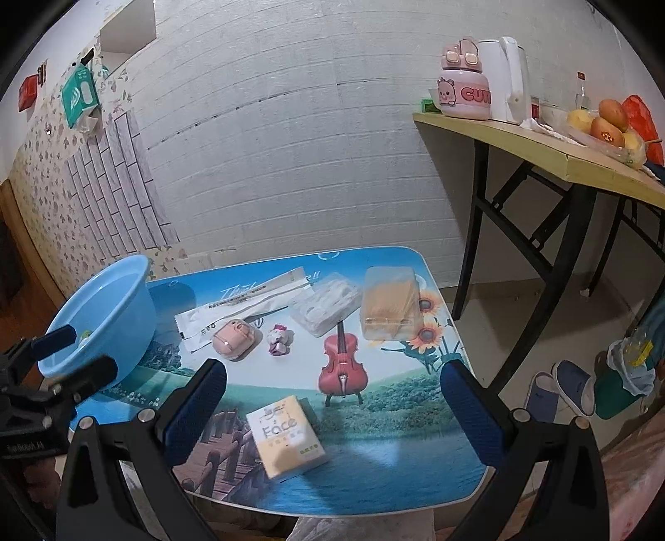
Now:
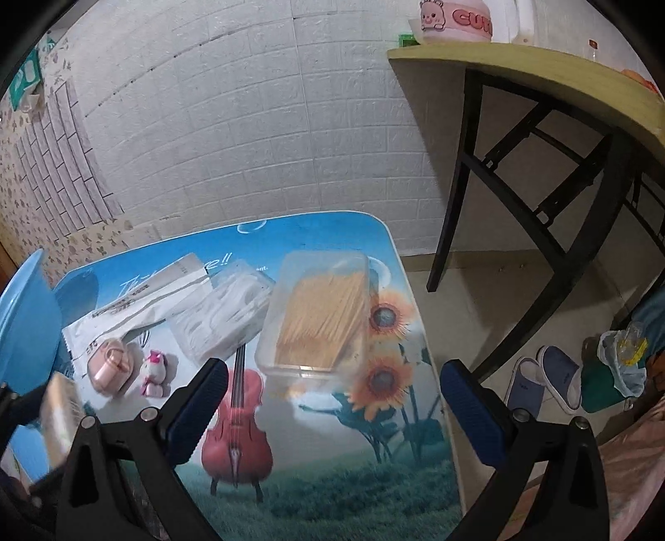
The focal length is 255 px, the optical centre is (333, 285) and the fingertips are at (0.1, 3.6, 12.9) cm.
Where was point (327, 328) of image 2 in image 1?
[395, 306]
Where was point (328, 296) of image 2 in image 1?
[395, 290]
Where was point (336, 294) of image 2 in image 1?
[398, 289]
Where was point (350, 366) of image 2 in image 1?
[409, 326]
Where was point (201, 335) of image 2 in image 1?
[317, 313]
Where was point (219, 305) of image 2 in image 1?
[325, 297]
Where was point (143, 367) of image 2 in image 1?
[270, 334]
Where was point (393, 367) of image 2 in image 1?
[432, 328]
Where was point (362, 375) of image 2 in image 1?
[415, 331]
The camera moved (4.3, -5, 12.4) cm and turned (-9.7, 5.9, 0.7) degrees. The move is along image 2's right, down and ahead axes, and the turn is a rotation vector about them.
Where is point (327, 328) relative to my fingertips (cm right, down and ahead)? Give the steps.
Match in image 1: (395, 306)
Lens distortion: small
Corrected for the turn = (395, 306) rotated by (9.7, -5.9, -0.7) degrees = (368, 262)
Shift in y = 262 - 328 = -66 px
Pixels from centre = 262 - 285 = -23 px
Depth = (focal length * move down - pixels from centre * move ahead) / shift = (255 * (-5) - (-23) * 12.4) / (-66) = (-1275 - (-285.2)) / (-66) = -989.8 / (-66) = 15.0 cm
Right of the camera = (x - centre x) * depth / focal length = (327 - 333) * 15.0 / 255 = -0.4 cm
Down from the camera = (y - centre y) * depth / focal length = (328 - 285) * 15.0 / 255 = 2.5 cm
Offset = (right, down, depth) - fingertips = (-0.4, 2.5, 15.0) - (0.1, 3.6, 12.9) = (-0.5, -1.1, 2.1) cm
Would closing now pinch that exact spot? no
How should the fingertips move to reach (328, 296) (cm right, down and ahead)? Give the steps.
Match in image 1: (395, 290)
Lens distortion: small
Corrected for the turn = (395, 290) rotated by (9.7, -5.9, -0.7) degrees = (368, 246)
Shift in y = 246 - 296 = -50 px
Pixels from centre = 246 - 285 = -39 px
Depth = (focal length * move down - pixels from centre * move ahead) / shift = (255 * (-5) - (-39) * 12.4) / (-50) = (-1275 - (-483.6)) / (-50) = -791.4 / (-50) = 15.8 cm
Right of the camera = (x - centre x) * depth / focal length = (328 - 333) * 15.8 / 255 = -0.3 cm
Down from the camera = (y - centre y) * depth / focal length = (296 - 285) * 15.8 / 255 = 0.7 cm
Offset = (right, down, depth) - fingertips = (-0.3, 0.7, 15.8) - (0.1, 3.6, 12.9) = (-0.4, -2.9, 2.9) cm
Would closing now pinch that exact spot? no
